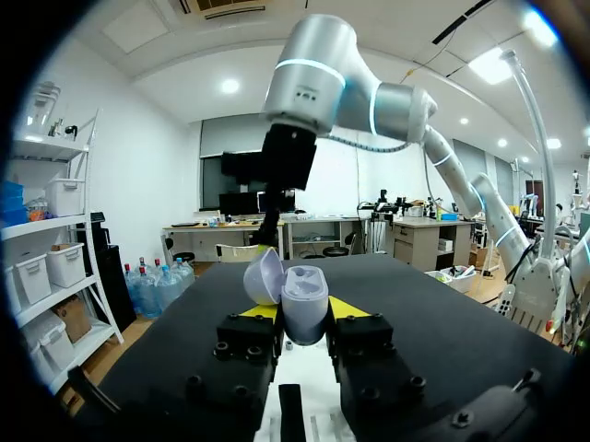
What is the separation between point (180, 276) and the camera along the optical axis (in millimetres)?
1424

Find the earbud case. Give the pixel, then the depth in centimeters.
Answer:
(304,298), 9.3 centimeters

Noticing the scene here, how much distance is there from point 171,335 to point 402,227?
6.802 feet

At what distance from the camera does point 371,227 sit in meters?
2.44

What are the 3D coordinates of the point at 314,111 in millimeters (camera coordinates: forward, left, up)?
(189, -12, 125)

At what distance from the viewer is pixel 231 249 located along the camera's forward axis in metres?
1.41

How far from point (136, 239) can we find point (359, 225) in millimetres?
2816

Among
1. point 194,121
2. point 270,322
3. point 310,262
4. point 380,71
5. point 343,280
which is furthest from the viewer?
point 194,121

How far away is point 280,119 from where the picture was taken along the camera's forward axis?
0.662ft

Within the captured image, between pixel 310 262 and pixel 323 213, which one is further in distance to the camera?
pixel 323 213

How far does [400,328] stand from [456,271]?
181.8cm

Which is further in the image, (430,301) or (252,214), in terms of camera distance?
(252,214)

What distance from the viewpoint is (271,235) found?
21.3cm

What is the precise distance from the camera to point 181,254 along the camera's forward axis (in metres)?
2.03

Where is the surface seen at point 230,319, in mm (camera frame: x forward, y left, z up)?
(79, 34, -45)

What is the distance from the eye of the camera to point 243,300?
39.8 centimetres

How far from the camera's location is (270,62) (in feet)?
4.77

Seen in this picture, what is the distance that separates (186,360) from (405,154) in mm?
3381
